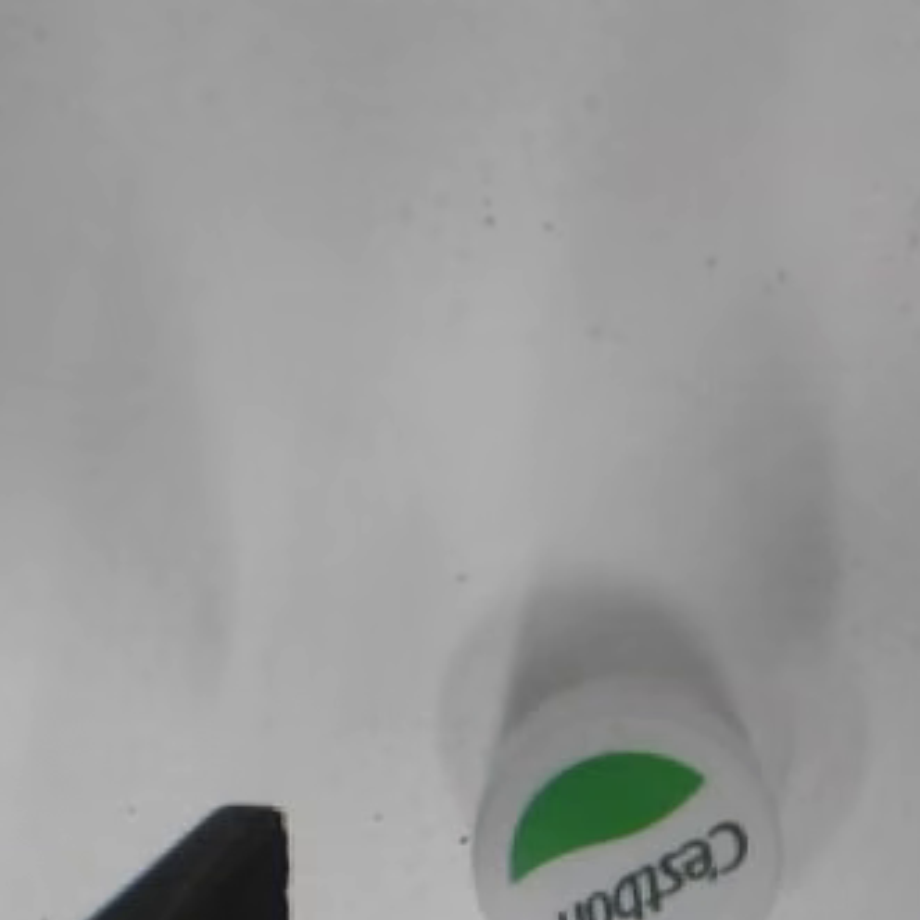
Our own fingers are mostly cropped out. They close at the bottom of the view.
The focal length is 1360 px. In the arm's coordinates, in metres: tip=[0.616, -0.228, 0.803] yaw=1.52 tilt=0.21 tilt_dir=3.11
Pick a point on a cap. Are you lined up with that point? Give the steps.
Cap: at (623, 860)
Spot straight below the gripper: (620, 861)
Gap right in the picture ≈ 0.001 m
Gap up in the picture ≈ 0.000 m
Picture right, in the arm's axes = (cos(yaw), sin(yaw)) = (cos(1.52), sin(1.52)) = (0.051, 0.999)
Picture up, in the arm's axes = (-sin(yaw), cos(yaw)) = (-0.999, 0.051)
Move = gap right · picture right + gap up · picture up = 0.001 · (0.051, 0.999) + 0.000 · (-0.999, 0.051) = (0.000, 0.001) m
Target = tip + move = (0.616, -0.228) + (0.000, 0.001) = (0.616, -0.227) m
Distance to move = √(0.000² + 0.001²) = 0.001 m
Lined up (within 0.02 m)? 0.001 < 0.02, so yes
